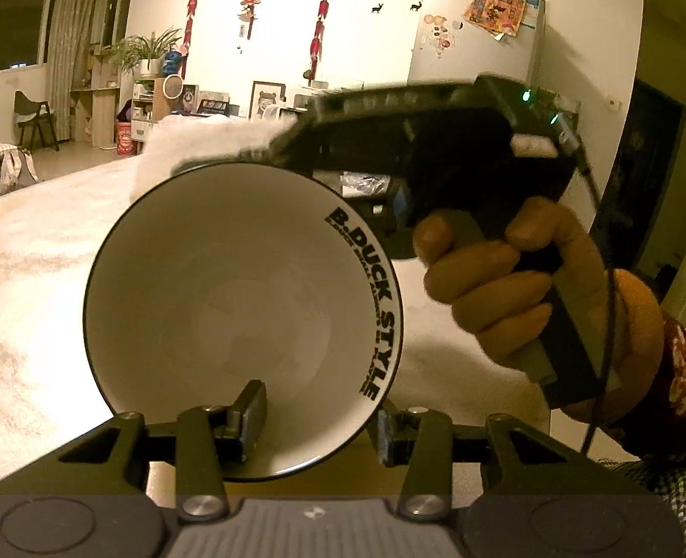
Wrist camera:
- How much distance separates the camera from pixel (46, 403)? Answer in a sentence.
- The distance from the camera to pixel (46, 403) is 0.6 ft.
- Distance of pixel (85, 139) from the lens? Answer in a sentence.
- Along the camera's viewing axis, pixel (85, 139) is 11.2 ft out.
- What depth does the camera see pixel (222, 112) at? Answer in a sentence.
- Measured from the camera, pixel (222, 112) is 9.7 ft away.
